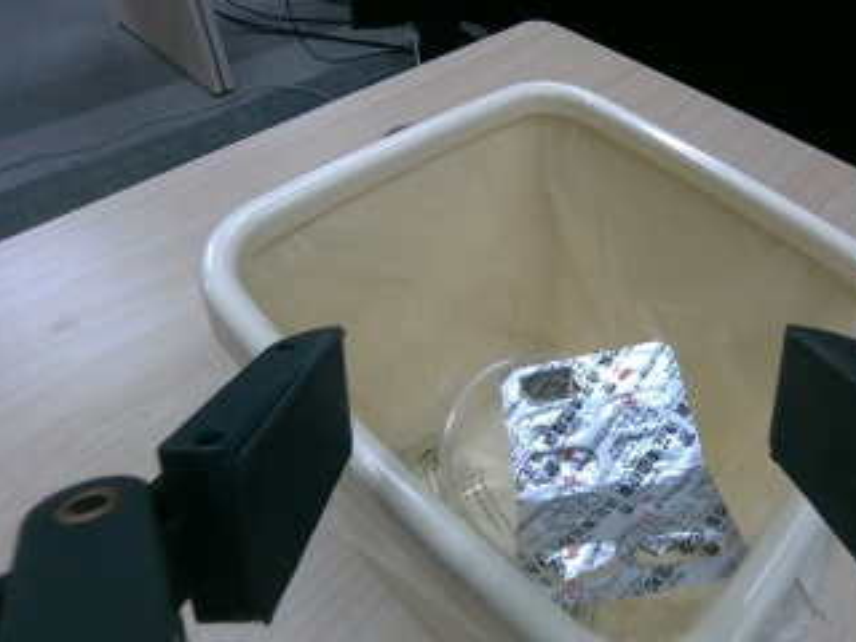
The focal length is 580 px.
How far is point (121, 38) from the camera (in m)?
1.688
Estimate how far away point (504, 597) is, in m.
0.105
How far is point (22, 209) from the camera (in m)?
1.224
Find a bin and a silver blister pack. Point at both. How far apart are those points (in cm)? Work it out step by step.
Bin: pixel (354, 172), depth ≈ 17.3 cm
Silver blister pack: pixel (613, 464), depth ≈ 17.4 cm
Offset in the image plane ≈ 11.7 cm
Depth offset = 17.4 − 17.3 = 0.1 cm
Distance = √(offset in the image plane² + depth offset²) = √(11.7² + 0.1²) = 11.7 cm
